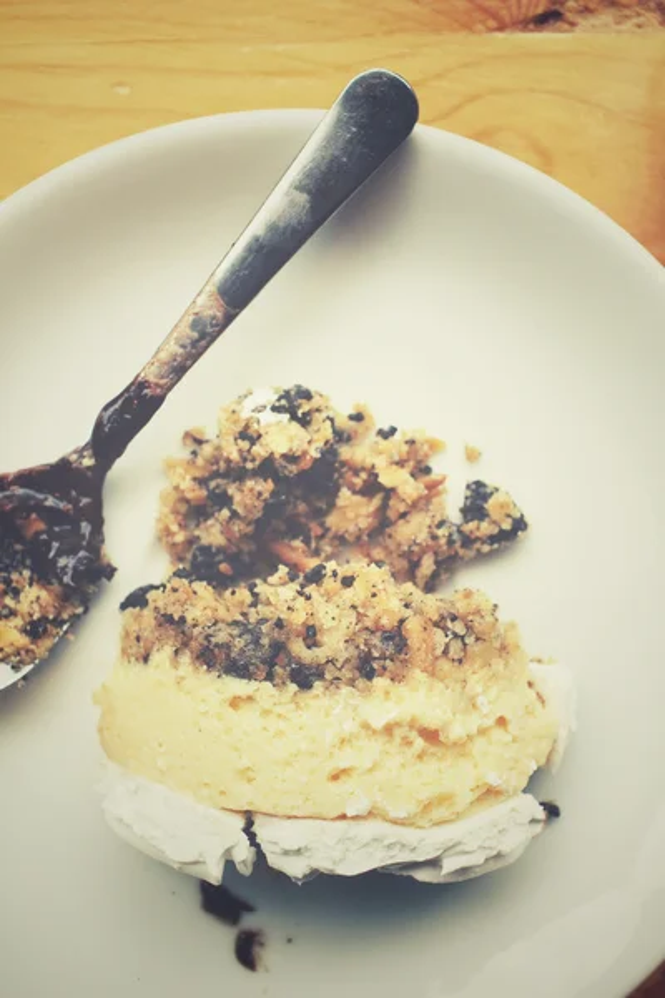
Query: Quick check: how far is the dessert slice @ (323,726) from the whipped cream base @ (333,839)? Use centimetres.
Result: 2.3 centimetres
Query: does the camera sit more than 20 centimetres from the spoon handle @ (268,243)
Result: yes
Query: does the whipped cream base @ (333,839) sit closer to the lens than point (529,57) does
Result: yes
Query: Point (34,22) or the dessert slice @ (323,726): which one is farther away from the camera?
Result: point (34,22)
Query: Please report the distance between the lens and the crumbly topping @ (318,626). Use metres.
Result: 0.277 metres
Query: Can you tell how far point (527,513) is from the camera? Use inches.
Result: 11.9 inches
